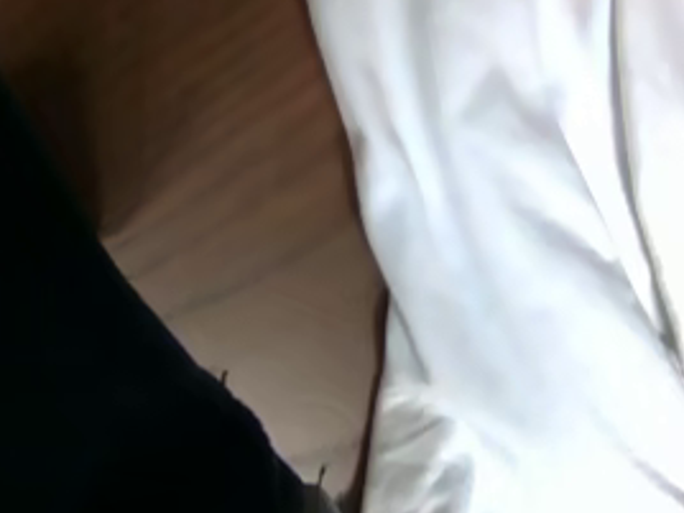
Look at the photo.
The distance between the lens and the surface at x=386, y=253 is 21 cm.
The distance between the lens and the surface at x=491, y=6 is 19 cm.
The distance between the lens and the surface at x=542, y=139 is 21 cm.
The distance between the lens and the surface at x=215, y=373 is 21 cm.
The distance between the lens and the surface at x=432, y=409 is 22 cm.
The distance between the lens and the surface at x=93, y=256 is 19 cm.
